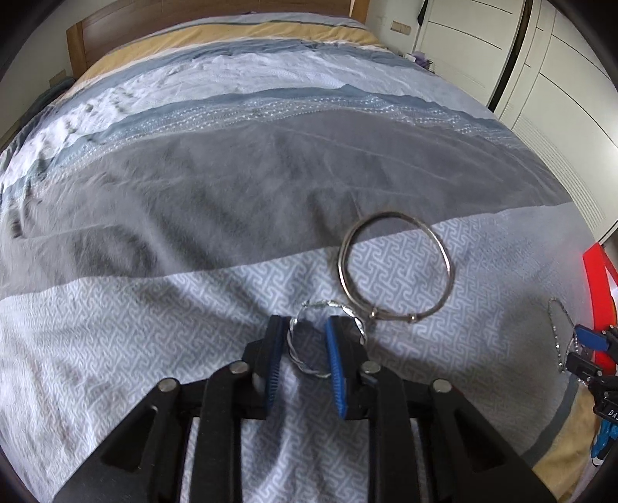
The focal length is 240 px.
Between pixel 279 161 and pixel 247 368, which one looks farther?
pixel 279 161

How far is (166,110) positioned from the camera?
0.21m

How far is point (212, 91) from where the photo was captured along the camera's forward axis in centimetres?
24.6

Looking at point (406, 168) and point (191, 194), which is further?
point (406, 168)

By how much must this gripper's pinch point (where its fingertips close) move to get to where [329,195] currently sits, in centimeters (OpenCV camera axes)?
(1.5, -7.5, 1.1)

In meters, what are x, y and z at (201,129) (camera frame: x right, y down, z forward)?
(-0.095, -0.120, 0.179)

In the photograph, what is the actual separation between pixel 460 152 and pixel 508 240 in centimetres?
12.0

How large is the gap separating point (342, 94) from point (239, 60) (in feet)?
0.96

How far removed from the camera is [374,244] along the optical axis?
0.13 m

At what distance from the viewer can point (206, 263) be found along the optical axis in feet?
0.36

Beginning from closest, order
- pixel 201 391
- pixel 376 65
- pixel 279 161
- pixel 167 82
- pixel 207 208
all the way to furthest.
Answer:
1. pixel 201 391
2. pixel 207 208
3. pixel 279 161
4. pixel 167 82
5. pixel 376 65

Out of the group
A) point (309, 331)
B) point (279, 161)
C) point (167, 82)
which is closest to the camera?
point (309, 331)

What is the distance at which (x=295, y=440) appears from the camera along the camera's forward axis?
3.01 inches

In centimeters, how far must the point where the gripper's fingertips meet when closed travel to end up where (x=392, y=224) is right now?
7.7

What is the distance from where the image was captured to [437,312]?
110 mm

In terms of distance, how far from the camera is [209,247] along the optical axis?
0.376 ft

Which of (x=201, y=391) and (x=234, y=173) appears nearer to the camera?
(x=201, y=391)

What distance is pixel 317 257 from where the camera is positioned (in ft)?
0.39

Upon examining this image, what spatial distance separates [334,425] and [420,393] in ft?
0.13

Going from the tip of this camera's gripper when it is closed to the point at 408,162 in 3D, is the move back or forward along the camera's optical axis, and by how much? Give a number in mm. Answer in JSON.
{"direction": "forward", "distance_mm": 41}

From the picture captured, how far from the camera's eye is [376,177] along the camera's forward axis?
6.18 inches

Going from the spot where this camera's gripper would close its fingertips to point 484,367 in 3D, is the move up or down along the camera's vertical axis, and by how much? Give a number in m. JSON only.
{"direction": "down", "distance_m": 0.025}

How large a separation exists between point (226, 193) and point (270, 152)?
2.01 inches

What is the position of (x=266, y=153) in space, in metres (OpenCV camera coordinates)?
(-0.028, -0.078, 0.160)

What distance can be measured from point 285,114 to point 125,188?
0.16 metres

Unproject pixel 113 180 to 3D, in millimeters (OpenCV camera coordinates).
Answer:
(-155, -64, 136)
